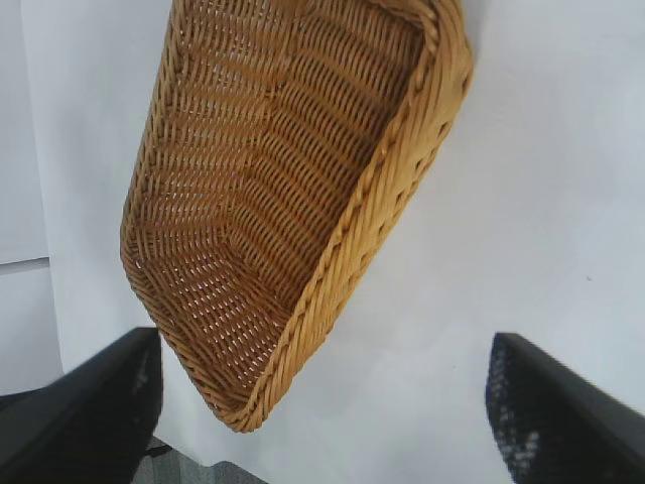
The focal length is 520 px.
sensor-to-spot at pixel x=295, y=135 distance: 35.9 centimetres
the spot at pixel x=97, y=192 distance from the spot at pixel x=66, y=320: 18.8 centimetres
range to the spot at pixel x=460, y=406: 29.9 centimetres
camera depth of the spot at pixel x=97, y=192: 56.0 centimetres
the spot at pixel x=164, y=196 vs the spot at pixel x=66, y=320 nearer: The spot at pixel x=164, y=196
deeper object, the spot at pixel x=531, y=456 vs the spot at pixel x=511, y=297: The spot at pixel x=511, y=297
